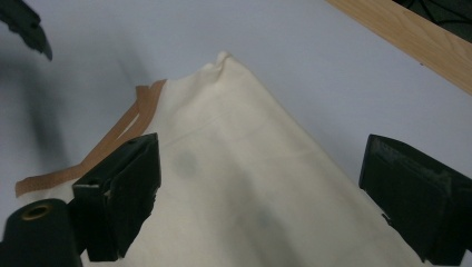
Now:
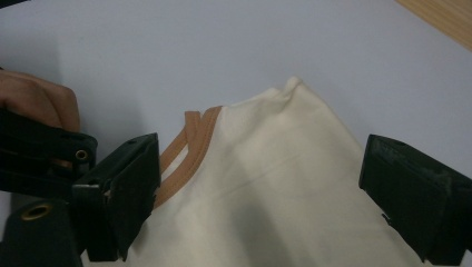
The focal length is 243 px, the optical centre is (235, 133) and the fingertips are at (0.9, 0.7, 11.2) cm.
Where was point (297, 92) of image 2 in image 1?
[226, 63]
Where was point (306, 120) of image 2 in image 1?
[235, 84]
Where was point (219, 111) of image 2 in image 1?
[164, 83]
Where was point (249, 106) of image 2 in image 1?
[189, 77]
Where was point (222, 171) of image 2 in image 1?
[167, 128]
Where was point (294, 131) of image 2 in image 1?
[225, 93]
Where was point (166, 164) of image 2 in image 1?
[121, 129]
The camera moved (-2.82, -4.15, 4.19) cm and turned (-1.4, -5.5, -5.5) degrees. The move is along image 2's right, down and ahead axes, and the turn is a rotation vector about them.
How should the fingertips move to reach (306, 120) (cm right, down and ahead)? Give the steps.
Same point in image 1: (235, 84)
Lens distortion: small
Without the rotation = (235, 84) rotated by (1.4, 5.5, 5.5) degrees = (263, 79)
Parallax in x = 263 - 306 = -43 px
Pixels from centre = 263 - 235 = 28 px
Depth = (focal length * move right - pixels from centre * move ahead) / parallax = (243 * (-2.82) - 28 * 4.19) / (-43) = (-685.26 - 117.32) / (-43) = -802.58 / (-43) = 18.7 cm
Right of the camera = (x - centre x) * depth / focal length = (306 - 235) * 18.7 / 243 = 5.5 cm
Down from the camera = (y - centre y) * depth / focal length = (120 - 133) * 18.7 / 243 = -1.0 cm
From the fingertips = (right, down, depth) - fingertips = (5.5, -1.0, 18.7) - (0.9, 0.7, 11.2) = (4.6, -1.7, 7.5) cm
If I closed now, would that point be between the fingertips? no
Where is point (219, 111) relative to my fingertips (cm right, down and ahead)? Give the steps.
Same point in image 1: (164, 83)
Lens distortion: small
Without the rotation = (164, 83) rotated by (1.4, 5.5, 5.5) degrees = (194, 73)
Parallax in y = 73 - 111 = -38 px
Pixels from centre = 73 - 133 = -60 px
Depth = (focal length * move down - pixels from centre * move ahead) / parallax = (243 * (-4.15) - (-60) * 4.19) / (-38) = (-1008.45 - (-251.4)) / (-38) = -757.05 / (-38) = 19.9 cm
Right of the camera = (x - centre x) * depth / focal length = (219 - 235) * 19.9 / 243 = -1.3 cm
Down from the camera = (y - centre y) * depth / focal length = (111 - 133) * 19.9 / 243 = -1.8 cm
From the fingertips = (right, down, depth) - fingertips = (-1.3, -1.8, 19.9) - (0.9, 0.7, 11.2) = (-2.2, -2.5, 8.7) cm
If I closed now, would that point be between the fingertips? no
